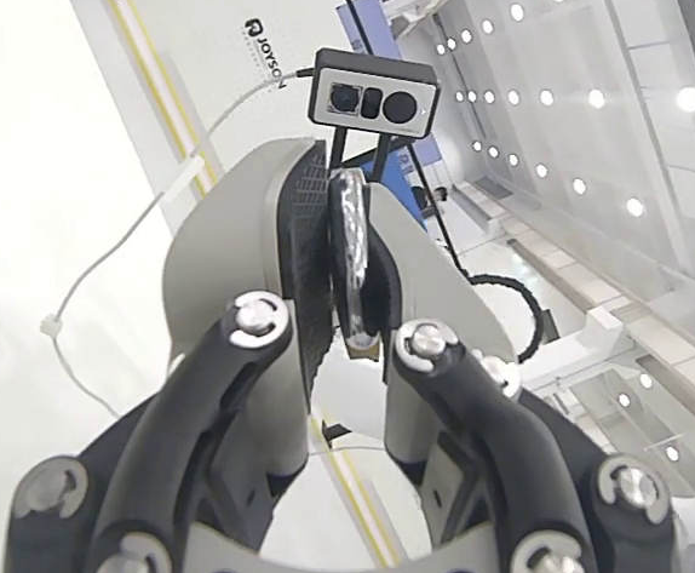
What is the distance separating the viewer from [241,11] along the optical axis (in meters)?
2.66

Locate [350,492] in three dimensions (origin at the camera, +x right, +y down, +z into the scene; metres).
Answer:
(0.021, 1.301, 3.907)

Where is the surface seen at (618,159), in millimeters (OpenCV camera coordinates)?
(2989, -1386, 6190)

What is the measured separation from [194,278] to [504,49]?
25.957 feet

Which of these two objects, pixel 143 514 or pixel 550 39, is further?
pixel 550 39

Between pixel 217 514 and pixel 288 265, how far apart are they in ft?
0.14

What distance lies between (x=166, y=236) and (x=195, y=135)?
2.35 meters

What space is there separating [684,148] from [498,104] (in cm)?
269.4

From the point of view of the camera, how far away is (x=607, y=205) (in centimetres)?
668.6

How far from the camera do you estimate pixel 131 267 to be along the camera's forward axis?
62.3 cm

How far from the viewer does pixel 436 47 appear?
7.41 meters

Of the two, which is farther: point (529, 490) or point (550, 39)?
point (550, 39)

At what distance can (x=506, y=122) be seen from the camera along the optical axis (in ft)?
24.33

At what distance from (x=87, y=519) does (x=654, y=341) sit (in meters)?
6.74

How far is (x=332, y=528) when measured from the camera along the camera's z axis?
339.9 cm

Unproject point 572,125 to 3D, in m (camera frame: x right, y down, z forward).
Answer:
(2.673, -1.897, 6.637)

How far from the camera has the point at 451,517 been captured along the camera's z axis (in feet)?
0.29

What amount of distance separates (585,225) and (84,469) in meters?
7.74

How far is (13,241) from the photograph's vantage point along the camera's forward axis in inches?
17.10

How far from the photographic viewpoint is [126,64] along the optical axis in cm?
266.1

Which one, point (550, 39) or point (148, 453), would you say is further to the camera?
point (550, 39)
